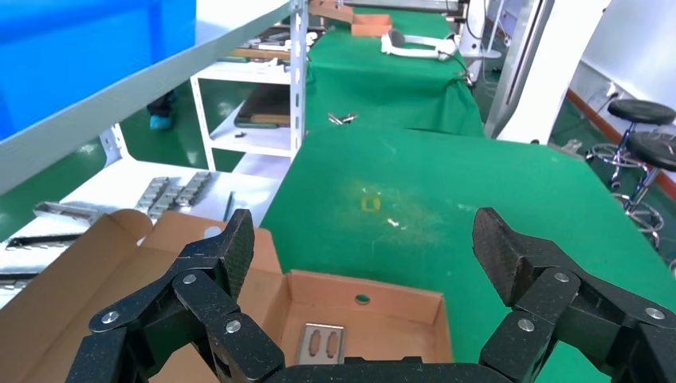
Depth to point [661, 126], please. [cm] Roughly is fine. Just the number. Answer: 216
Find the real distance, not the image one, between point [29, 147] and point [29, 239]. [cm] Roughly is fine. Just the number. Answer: 60
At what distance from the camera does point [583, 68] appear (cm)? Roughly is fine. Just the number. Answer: 307
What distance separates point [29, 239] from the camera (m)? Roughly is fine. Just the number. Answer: 0.62
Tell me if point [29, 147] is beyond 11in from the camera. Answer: Nope
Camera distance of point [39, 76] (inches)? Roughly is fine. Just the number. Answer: 7
